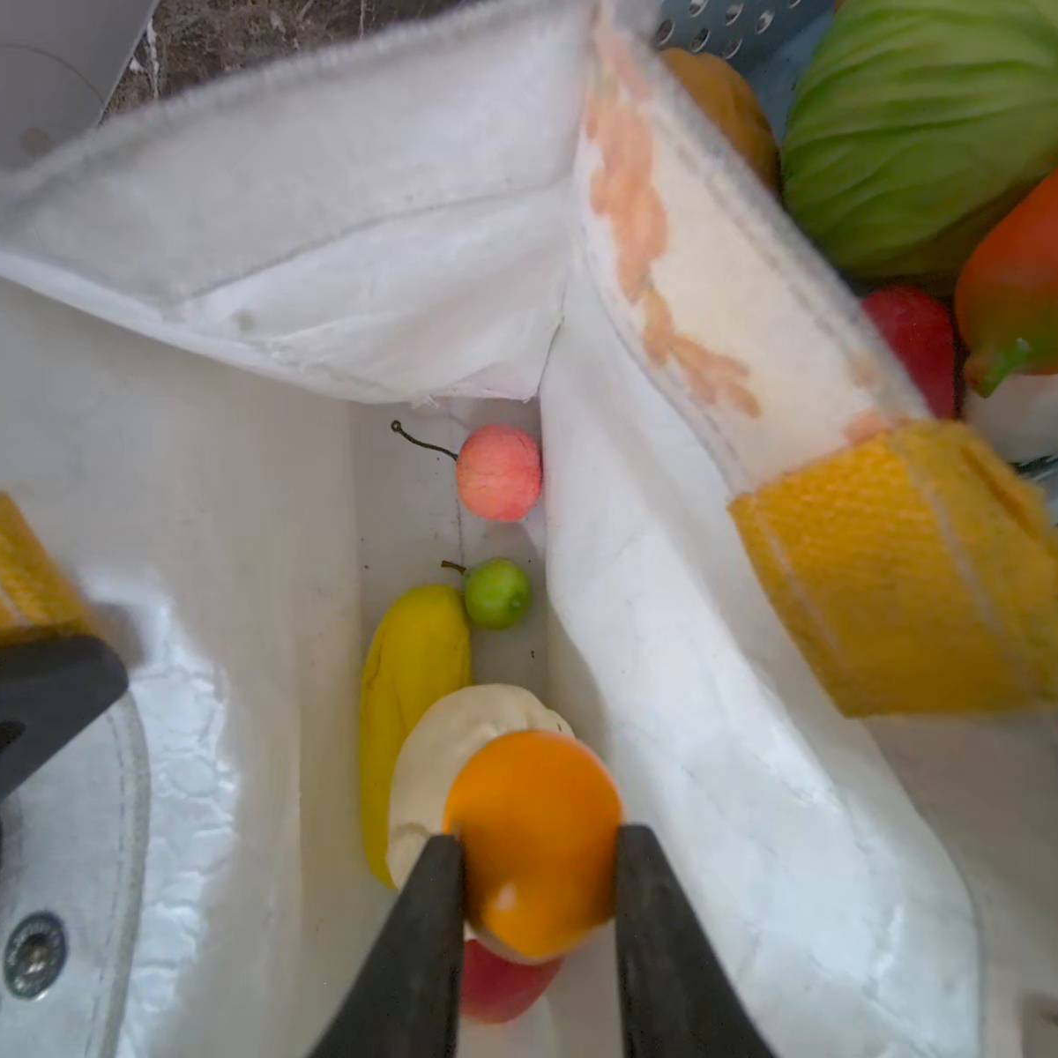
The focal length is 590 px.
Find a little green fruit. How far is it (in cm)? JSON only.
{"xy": [497, 594], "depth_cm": 25.7}
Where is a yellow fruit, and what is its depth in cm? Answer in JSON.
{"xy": [411, 695], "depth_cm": 24.4}
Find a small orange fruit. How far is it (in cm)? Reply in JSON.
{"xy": [535, 843], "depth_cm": 8.8}
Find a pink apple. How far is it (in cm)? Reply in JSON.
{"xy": [500, 473], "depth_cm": 24.9}
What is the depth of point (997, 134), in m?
0.164
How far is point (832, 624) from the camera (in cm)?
8.9
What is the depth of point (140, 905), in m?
0.116
